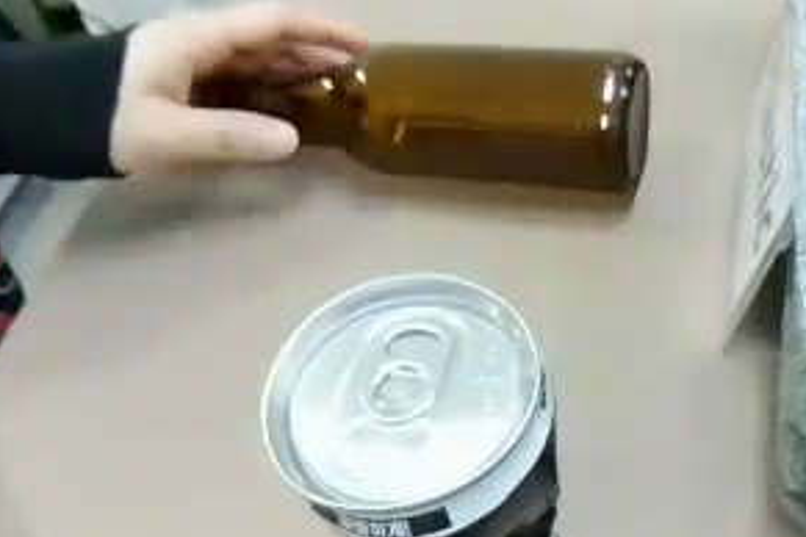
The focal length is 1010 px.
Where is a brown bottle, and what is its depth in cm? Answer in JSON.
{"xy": [441, 112], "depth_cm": 37.0}
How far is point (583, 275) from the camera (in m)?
0.362
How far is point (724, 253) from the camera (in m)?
0.360
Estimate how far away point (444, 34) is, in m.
0.465
